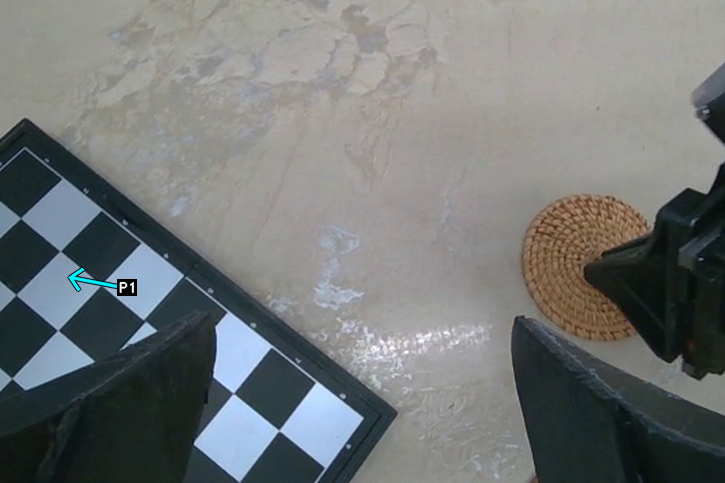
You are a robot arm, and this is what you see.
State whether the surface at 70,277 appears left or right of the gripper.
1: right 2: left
2
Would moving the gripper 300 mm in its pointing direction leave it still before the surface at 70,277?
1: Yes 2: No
2
